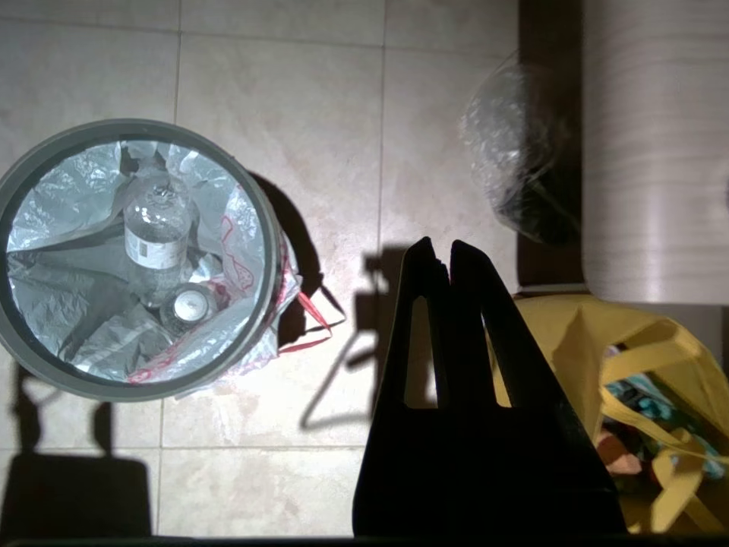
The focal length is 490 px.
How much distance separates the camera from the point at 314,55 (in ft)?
2.558

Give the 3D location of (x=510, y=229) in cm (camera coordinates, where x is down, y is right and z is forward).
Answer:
(-7.1, 23.3, 76.8)

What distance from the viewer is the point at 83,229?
0.521 m

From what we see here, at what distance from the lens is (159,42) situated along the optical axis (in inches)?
30.31

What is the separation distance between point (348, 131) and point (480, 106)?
0.705 ft

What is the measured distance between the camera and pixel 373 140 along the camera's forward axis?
771 millimetres

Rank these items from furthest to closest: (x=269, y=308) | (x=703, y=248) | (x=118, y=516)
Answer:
(x=118, y=516)
(x=269, y=308)
(x=703, y=248)

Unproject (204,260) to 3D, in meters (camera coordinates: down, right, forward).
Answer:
(-0.015, -0.192, 0.609)

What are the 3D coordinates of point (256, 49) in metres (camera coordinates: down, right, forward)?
(-0.346, -0.167, 0.774)

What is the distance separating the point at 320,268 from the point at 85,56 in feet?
1.536

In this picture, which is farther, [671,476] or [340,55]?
[340,55]

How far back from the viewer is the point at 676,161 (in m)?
0.383

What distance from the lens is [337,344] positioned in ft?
2.464

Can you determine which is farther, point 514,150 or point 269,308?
point 514,150

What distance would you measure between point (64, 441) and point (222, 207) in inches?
18.57

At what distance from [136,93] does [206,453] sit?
54.7 cm

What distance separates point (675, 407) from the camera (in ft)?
1.680

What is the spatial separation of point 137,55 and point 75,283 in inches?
16.33

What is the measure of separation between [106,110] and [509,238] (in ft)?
2.115

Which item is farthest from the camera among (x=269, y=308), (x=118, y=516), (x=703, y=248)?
(x=118, y=516)

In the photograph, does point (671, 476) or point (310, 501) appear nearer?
point (671, 476)

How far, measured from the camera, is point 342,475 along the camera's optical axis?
737 millimetres

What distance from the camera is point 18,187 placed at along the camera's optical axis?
1.552 feet
